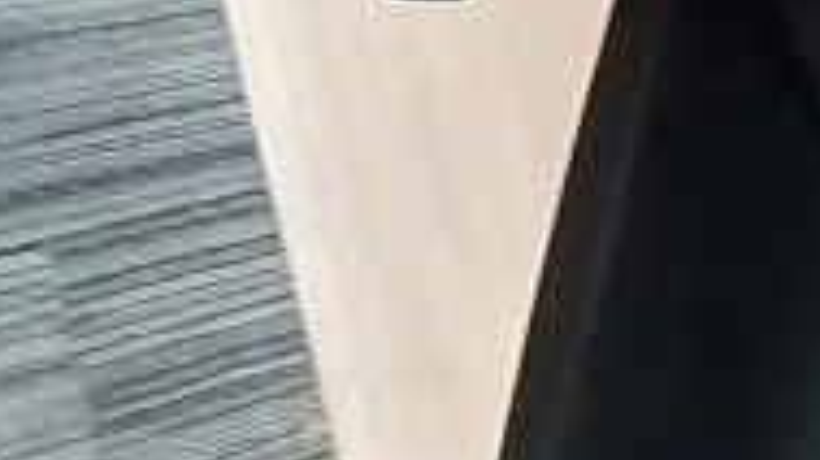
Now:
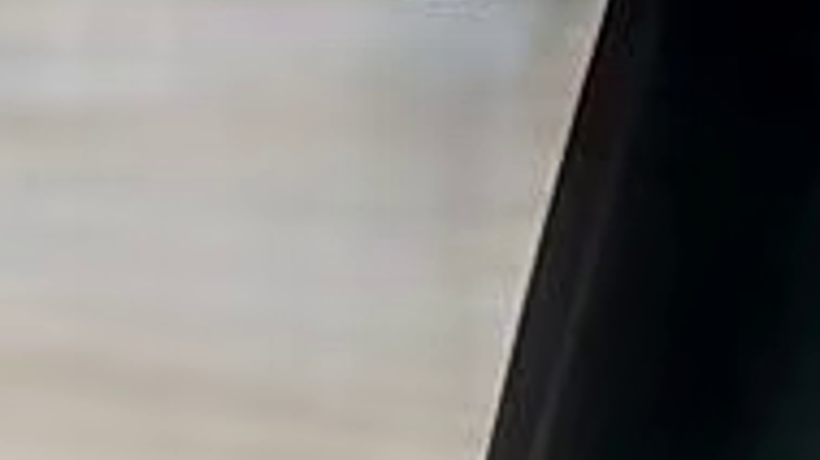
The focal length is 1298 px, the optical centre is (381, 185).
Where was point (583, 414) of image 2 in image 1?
on the gripper
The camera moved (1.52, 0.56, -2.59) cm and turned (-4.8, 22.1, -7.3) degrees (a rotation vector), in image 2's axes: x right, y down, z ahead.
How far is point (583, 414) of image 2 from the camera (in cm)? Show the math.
Match in image 1: it moves with the camera, so can't triangulate
Depth by eye: about 6.0 cm
